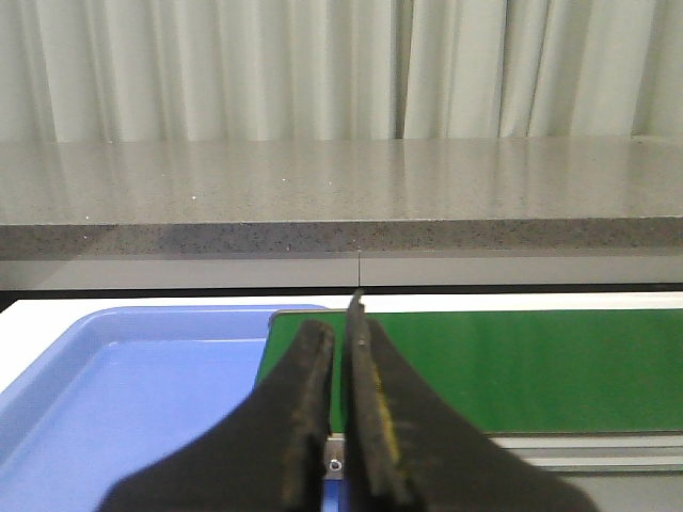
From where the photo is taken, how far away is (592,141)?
3.632 ft

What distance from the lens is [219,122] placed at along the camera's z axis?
1187 mm

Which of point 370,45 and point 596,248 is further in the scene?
point 370,45

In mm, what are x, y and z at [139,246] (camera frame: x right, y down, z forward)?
(-238, 17, 616)

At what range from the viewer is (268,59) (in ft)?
3.654

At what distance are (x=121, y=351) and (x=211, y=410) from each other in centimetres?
14.8

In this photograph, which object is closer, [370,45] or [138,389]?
[138,389]

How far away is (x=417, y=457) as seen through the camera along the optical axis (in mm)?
66

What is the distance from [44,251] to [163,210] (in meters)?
0.141

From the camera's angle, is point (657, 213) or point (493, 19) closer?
point (657, 213)

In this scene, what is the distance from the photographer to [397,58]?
44.00 inches

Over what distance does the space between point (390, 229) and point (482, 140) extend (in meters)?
0.632

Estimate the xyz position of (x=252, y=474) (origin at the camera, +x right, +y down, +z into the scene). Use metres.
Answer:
(-0.011, 0.028, 0.062)

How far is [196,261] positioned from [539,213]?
41.0 cm

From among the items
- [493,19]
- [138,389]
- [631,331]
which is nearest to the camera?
[631,331]

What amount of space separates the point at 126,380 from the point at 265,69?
31.69 inches

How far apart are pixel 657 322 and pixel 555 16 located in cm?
86.2

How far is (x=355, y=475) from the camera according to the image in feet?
0.267

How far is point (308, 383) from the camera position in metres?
0.087

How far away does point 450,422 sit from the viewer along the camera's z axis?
0.247ft

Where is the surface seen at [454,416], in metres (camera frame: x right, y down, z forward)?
(0.016, 0.027, 0.077)

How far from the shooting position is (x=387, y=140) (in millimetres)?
1152

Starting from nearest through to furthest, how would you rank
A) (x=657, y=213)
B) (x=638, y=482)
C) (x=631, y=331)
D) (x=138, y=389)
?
1. (x=638, y=482)
2. (x=631, y=331)
3. (x=138, y=389)
4. (x=657, y=213)
